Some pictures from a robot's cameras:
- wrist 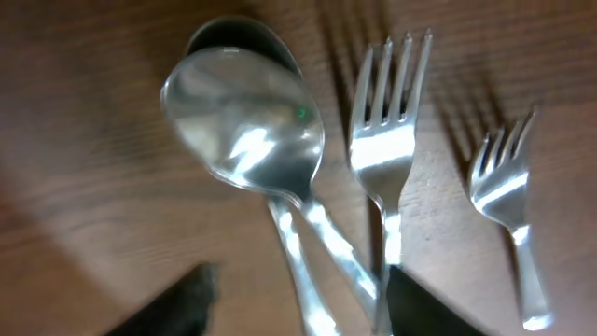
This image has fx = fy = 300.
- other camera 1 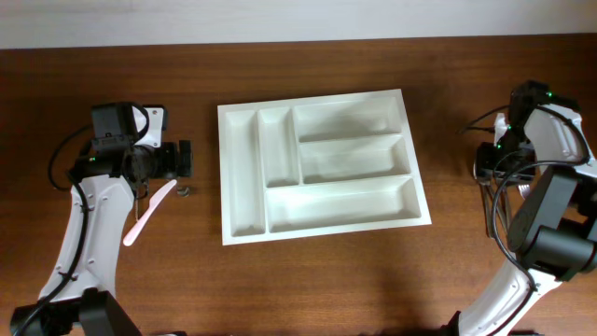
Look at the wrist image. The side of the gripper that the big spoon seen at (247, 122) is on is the left.
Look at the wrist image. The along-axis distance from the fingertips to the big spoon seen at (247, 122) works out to 0.009 meters.
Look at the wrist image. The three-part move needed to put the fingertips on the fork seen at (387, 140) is 0.036 meters right, 0.031 meters up and 0.042 meters forward.
